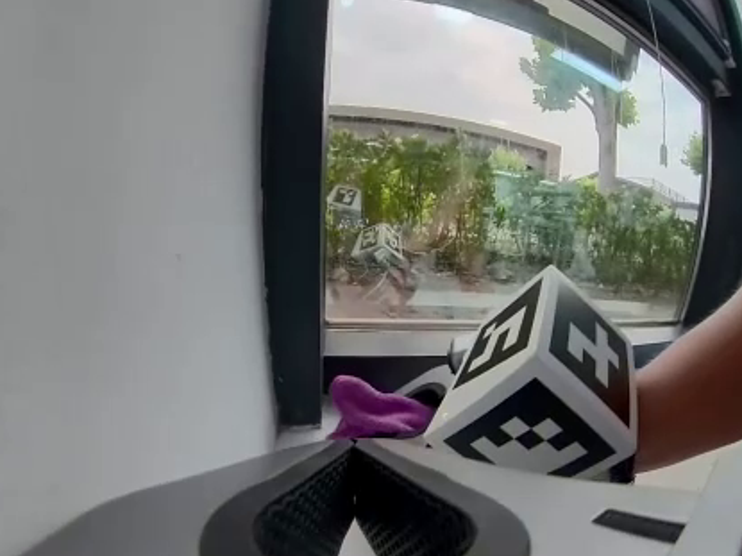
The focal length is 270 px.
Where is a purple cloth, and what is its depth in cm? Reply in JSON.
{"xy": [369, 413], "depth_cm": 20.6}
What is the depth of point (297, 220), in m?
0.188
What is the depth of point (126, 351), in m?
0.063
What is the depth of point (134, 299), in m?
0.067
